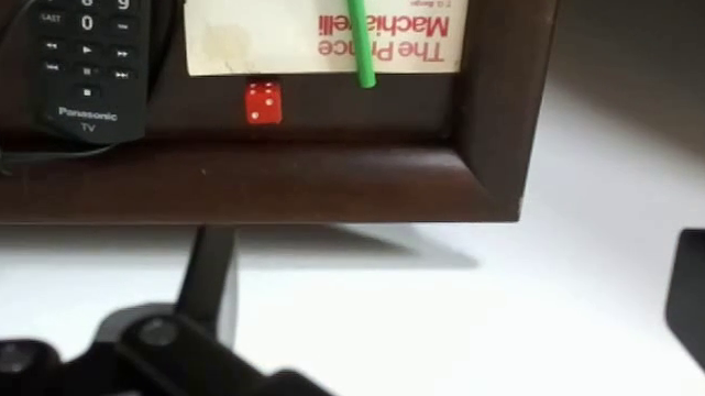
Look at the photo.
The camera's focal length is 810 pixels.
For the log: distance between the spot at [131, 123] and the spot at [176, 25] (cm)?
Answer: About 4.8 cm.
Which is nearer in depth, the spot at [243, 385] or the die near [264, 102]?
Answer: Pretty sure it's the spot at [243, 385].
Camera-to-spot at [176, 25] range (cm)?
Answer: It's about 35.2 cm away.
Need depth of the spot at [636, 130] from the camera. Answer in cm.
Answer: Around 57.4 cm.
Distance of the spot at [263, 105] from camera < 90 cm?
Answer: yes
Tell me how far into the scene the spot at [393, 55] sits, measured from the camera. Answer in cm.
Answer: 36.5 cm from the camera.
Find the distance between the spot at [131, 123] and the camera. Answer in cm.
Answer: Somewhere near 35.3 cm.
